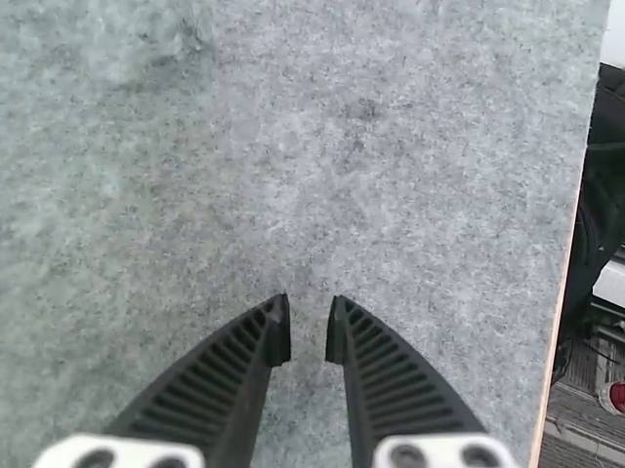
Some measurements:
Can you tell how far the grey worktop at pixel x=292, y=146 is from the camera, in inches? No need to be exact. Digits only.
7
Could you work out the distance between the grey worktop at pixel x=292, y=146 and the point at x=580, y=48, in inches? No need to be exact. Digits only.
6
How far is the point at x=217, y=343 from where the picture was taken, in inches? No need to be exact. Digits only.
4
From the camera, how far is the point at x=312, y=146, in inches? No need to be exact. Digits only.
7
is the point at x=580, y=48 further away than 12 inches from cam
(Y/N)
N
